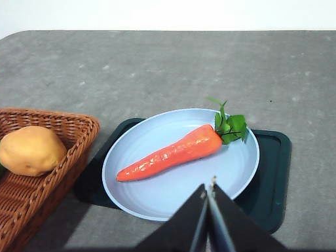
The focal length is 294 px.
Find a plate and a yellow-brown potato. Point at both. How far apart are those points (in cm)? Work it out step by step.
Plate: at (157, 198), depth ≈ 35.4 cm
Yellow-brown potato: at (31, 150), depth ≈ 35.6 cm
Difference in the image plane ≈ 16.1 cm
Depth difference = 35.6 - 35.4 = 0.2 cm
Total distance = sqrt(difference in the image plane^2 + depth difference^2) = sqrt(16.1^2 + 0.2^2) = 16.1 cm
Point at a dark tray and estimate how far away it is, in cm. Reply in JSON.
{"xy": [271, 194], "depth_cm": 34.4}
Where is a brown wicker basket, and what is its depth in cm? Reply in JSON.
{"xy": [20, 221], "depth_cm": 28.1}
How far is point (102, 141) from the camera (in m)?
0.454
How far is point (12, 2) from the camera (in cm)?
83.2
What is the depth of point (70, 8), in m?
0.800
